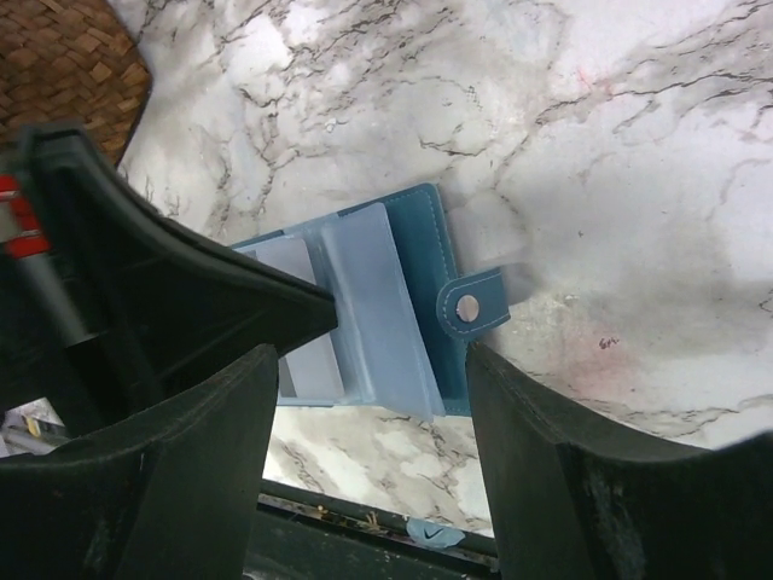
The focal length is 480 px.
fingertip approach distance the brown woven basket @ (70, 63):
7 inches.
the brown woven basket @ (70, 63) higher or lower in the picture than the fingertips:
Higher.
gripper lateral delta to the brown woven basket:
Left by 6 inches.
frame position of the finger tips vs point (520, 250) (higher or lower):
Lower.
